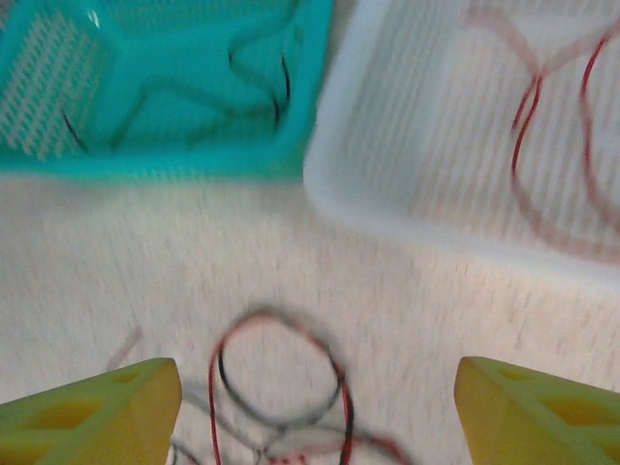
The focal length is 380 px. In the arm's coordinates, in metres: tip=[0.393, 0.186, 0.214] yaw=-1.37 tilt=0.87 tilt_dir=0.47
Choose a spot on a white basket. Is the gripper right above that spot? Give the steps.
White basket: at (422, 84)
Spot straight below the gripper: (400, 381)
Offset right in the image ~ 0.041 m
Offset up in the image ~ 0.226 m
Image right, in the arm's axes = (cos(yaw), sin(yaw)) = (cos(-1.37), sin(-1.37)) = (0.199, -0.980)
Image up, in the arm's axes = (-sin(yaw), cos(yaw)) = (0.980, 0.199)
Move = offset right * image right + offset up * image up = 0.041 * (0.199, -0.980) + 0.226 * (0.980, 0.199) = (0.230, 0.005) m
New position = tip + move = (0.393, 0.186) + (0.230, 0.005) = (0.623, 0.191) m
Length of the move = sqrt(0.230**2 + 0.005**2) = 0.230 m
Lined up (within 0.02 m)? 0.230 >= 0.02, so no
